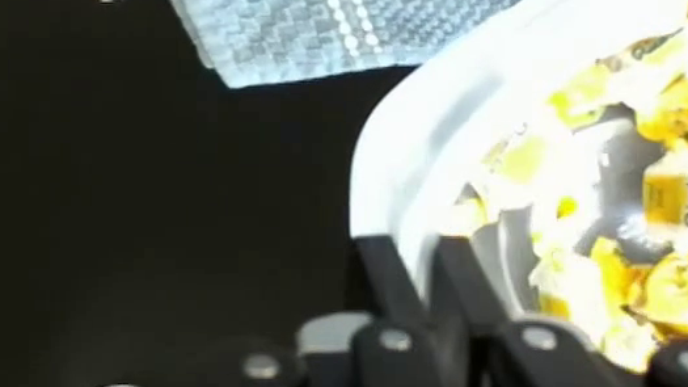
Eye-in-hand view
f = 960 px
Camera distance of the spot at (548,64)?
17.3 cm
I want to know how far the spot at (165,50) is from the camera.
38.6 cm
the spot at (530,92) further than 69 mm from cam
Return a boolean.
true
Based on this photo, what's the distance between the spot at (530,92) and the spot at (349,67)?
19.6 cm
